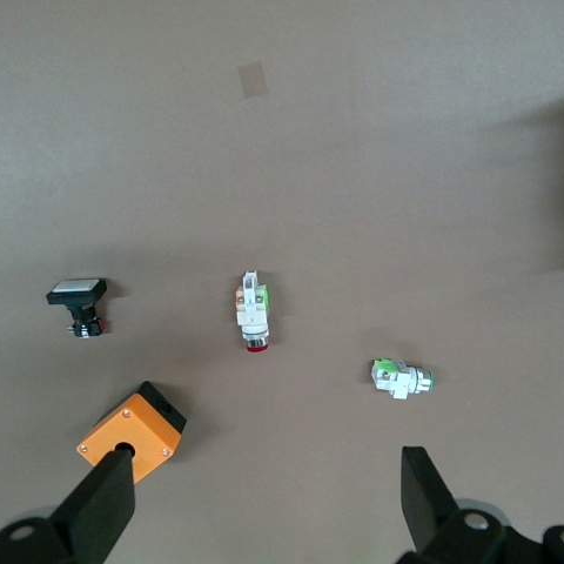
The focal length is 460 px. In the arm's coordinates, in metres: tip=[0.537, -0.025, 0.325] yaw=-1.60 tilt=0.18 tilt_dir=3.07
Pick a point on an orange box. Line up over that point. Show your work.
Orange box: pixel (145, 425)
Going straight down, the gripper lands at: (290, 261)
Error right in the image ~ -0.152 m
Error up in the image ~ -0.154 m
Image right, in the arm's axes = (cos(yaw), sin(yaw)) = (cos(-1.60), sin(-1.60)) = (-0.029, -1.000)
Image up, in the arm's axes = (-sin(yaw), cos(yaw)) = (1.000, -0.029)
Move = error right * image right + error up * image up = -0.152 * (-0.029, -1.000) + (-0.154) * (1.000, -0.029) = (-0.150, 0.156) m
Target = tip + move = (0.537, -0.025) + (-0.150, 0.156) = (0.387, 0.131) m
Distance to move = sqrt((-0.150)**2 + 0.156**2) = 0.216 m
Lined up before the move (within 0.02 m)? 0.216 >= 0.02, so no
